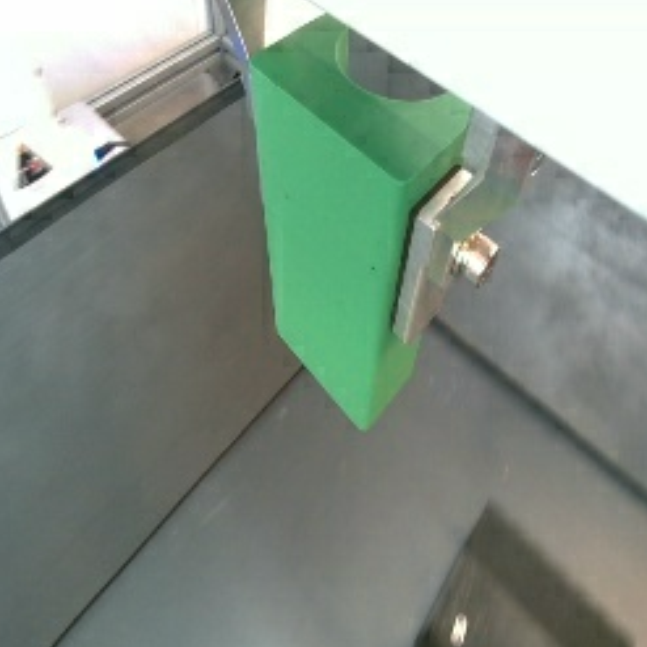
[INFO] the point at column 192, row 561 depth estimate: 35.5cm.
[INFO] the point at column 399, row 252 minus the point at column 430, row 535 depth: -23.8cm.
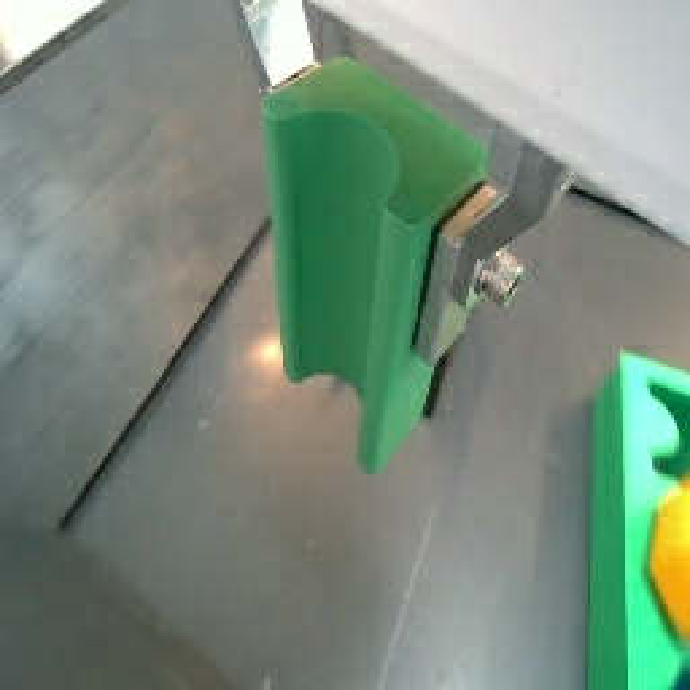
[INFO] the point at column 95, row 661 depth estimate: 24.9cm.
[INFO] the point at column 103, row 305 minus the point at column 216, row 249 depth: -7.0cm.
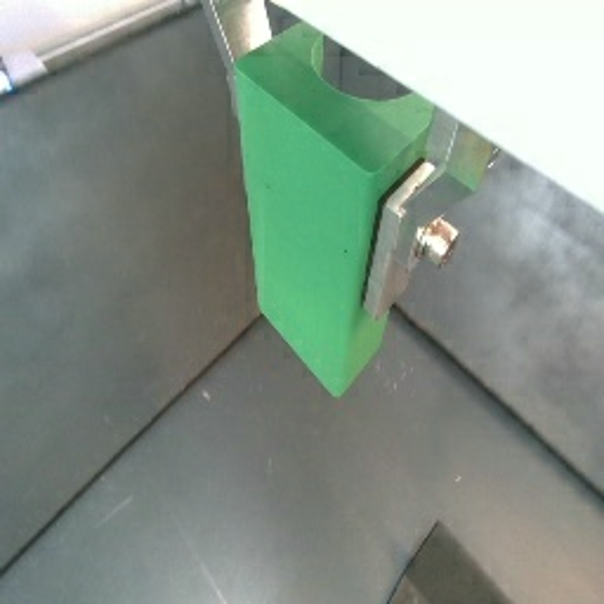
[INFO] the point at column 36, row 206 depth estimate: 26.5cm.
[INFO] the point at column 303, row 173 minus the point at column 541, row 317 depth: -18.5cm.
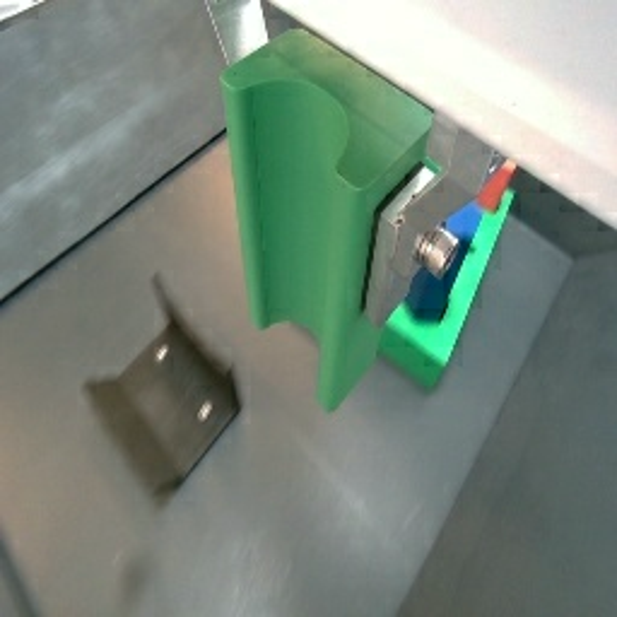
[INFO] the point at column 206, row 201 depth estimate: 53.9cm.
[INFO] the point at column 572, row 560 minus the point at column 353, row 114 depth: 15.6cm.
